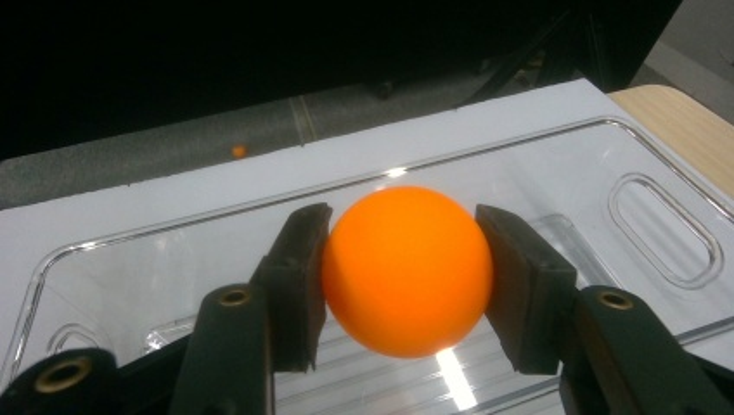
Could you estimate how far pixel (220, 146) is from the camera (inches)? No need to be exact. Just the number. 47
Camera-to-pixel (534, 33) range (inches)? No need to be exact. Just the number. 48
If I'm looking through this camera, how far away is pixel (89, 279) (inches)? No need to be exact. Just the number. 6
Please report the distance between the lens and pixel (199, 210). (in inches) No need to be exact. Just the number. 10
